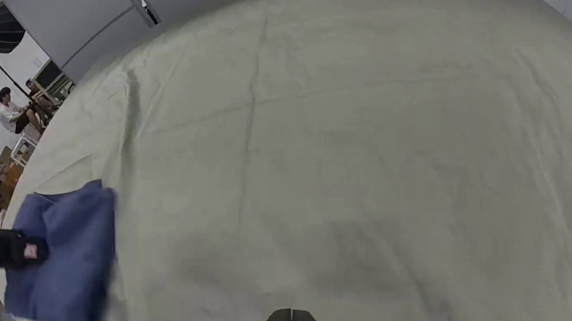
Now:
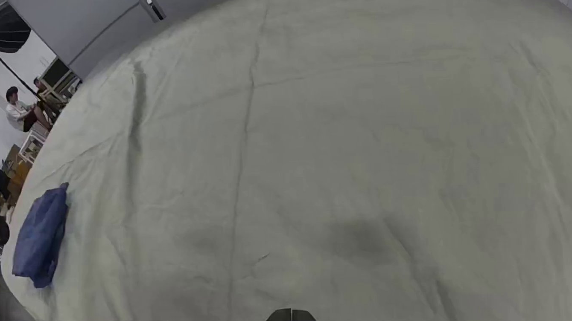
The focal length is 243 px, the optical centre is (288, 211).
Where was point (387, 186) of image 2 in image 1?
[395, 216]
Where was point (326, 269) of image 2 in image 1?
[333, 302]
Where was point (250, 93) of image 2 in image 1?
[250, 110]
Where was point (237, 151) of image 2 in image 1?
[237, 173]
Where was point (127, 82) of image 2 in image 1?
[120, 90]
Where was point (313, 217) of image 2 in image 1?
[318, 247]
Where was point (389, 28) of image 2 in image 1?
[393, 43]
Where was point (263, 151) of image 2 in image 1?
[264, 174]
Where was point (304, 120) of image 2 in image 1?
[307, 142]
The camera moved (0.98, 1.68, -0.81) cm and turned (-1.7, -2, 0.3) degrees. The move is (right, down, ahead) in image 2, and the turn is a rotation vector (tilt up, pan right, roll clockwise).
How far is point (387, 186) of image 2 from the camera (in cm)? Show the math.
Same point in image 1: (395, 216)
Lens distortion: too large to triangulate
Depth by eye ≈ 17.1 cm
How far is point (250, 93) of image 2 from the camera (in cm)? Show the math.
Same point in image 1: (250, 110)
Lens distortion: too large to triangulate
Depth by eye ≈ 25.9 cm
